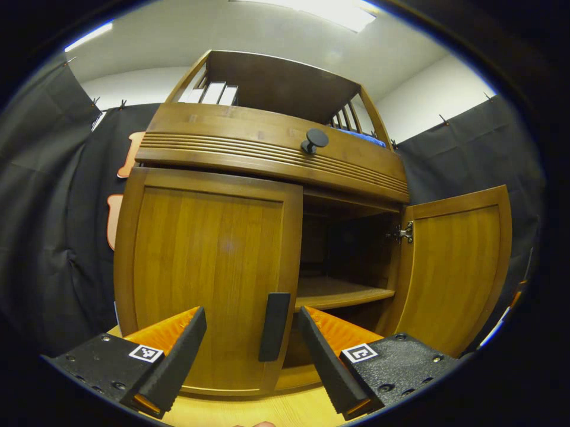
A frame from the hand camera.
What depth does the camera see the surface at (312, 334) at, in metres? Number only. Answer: 0.110
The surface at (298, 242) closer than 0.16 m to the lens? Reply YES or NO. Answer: NO.
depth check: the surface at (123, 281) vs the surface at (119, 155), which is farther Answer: surface at (119, 155)
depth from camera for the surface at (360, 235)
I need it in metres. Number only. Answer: 0.522
